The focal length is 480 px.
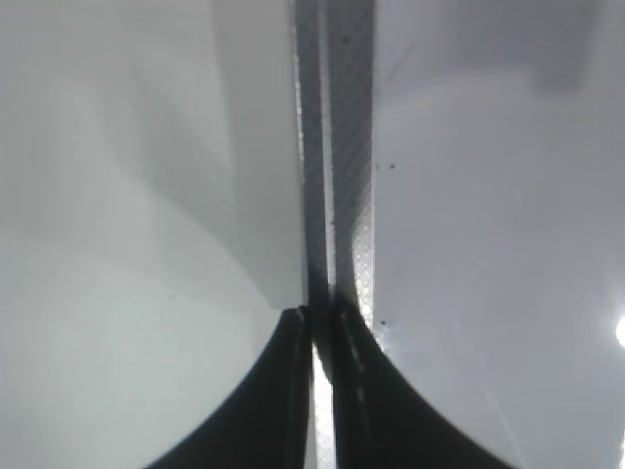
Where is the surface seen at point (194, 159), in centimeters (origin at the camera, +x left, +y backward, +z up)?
(2.8, -11.3, 1.4)

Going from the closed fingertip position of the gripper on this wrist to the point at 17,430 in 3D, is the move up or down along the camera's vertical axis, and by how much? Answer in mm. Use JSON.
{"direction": "down", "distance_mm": 27}

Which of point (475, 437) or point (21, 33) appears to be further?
point (475, 437)

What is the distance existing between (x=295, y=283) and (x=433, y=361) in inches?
1.93

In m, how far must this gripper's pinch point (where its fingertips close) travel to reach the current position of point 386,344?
0.026

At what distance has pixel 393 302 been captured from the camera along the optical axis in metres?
0.133

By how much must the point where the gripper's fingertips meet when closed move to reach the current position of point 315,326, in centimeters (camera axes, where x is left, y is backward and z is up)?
(0.2, -0.8, 0.7)

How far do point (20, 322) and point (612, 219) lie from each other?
15.7cm

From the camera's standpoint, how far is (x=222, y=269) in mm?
125

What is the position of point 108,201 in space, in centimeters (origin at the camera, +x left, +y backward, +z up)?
(4.9, -11.6, 0.4)

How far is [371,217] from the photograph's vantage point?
0.397ft

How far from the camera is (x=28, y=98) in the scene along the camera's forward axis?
106mm

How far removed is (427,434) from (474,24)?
0.084m

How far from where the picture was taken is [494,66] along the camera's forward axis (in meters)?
0.109

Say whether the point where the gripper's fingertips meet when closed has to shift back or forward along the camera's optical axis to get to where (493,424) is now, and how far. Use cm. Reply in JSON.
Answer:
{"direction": "forward", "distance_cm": 3.3}

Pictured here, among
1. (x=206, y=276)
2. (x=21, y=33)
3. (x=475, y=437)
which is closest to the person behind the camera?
(x=21, y=33)

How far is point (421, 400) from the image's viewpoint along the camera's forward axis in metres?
0.080

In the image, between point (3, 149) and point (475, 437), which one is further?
point (475, 437)

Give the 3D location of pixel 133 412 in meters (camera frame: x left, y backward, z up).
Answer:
(0.052, -0.141, -0.057)

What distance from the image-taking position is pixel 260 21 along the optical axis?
10.4cm

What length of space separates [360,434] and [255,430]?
0.59 inches

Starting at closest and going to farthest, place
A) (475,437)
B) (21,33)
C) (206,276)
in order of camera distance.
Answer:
(21,33) → (206,276) → (475,437)

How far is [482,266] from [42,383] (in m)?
0.126

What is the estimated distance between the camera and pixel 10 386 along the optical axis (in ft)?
0.446

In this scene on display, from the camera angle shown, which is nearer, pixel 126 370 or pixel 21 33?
pixel 21 33

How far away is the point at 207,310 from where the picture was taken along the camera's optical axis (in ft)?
0.424

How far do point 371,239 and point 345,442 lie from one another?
0.052m
